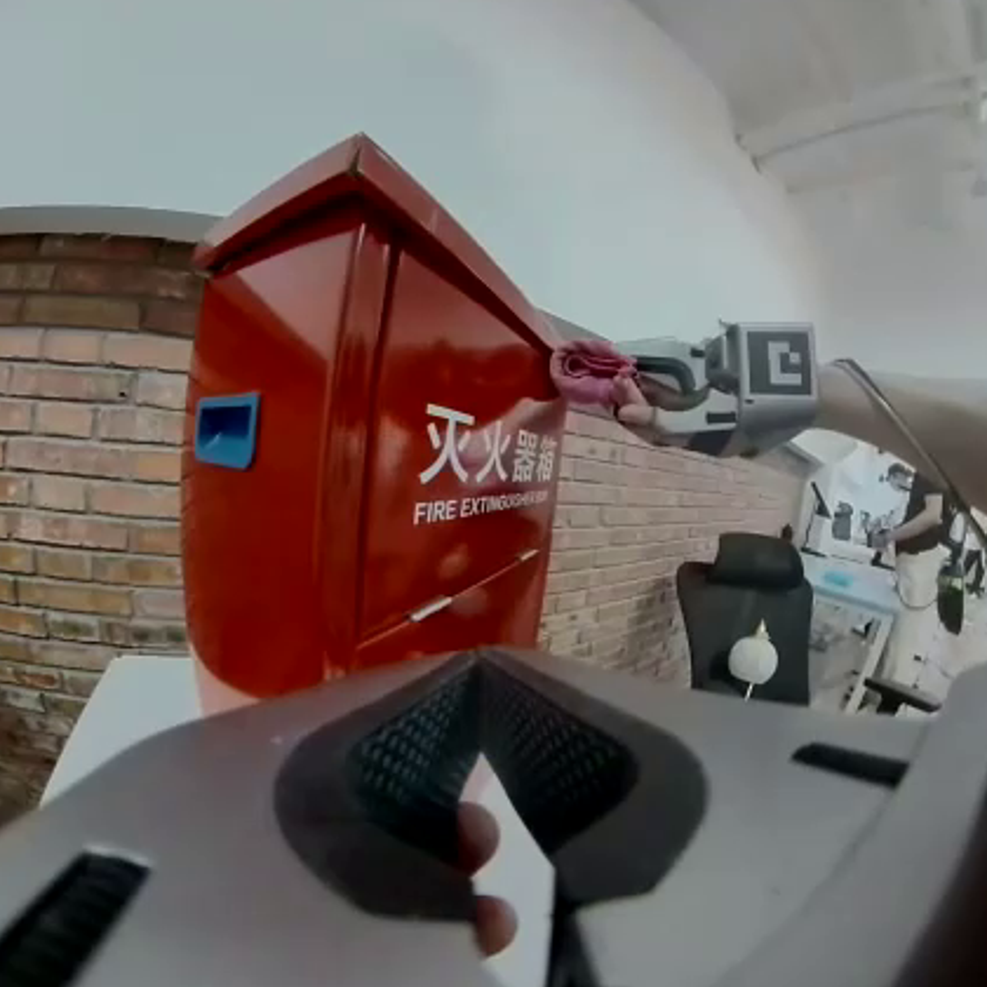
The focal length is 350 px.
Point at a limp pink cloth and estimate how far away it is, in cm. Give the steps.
Position in the image: (583, 365)
Opposite edges: (553, 373), (635, 373)
Size in pixels = 635 − 553 = 82 px
Actual size ≈ 7.1 cm
Depth = focal length × actual size ÷ size in pixels = 350 × 7.1 ÷ 82 = 30.3 cm
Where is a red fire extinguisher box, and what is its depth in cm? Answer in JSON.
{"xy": [374, 440], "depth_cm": 15.3}
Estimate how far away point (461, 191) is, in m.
0.51
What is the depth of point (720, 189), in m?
0.93
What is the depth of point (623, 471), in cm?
97.8
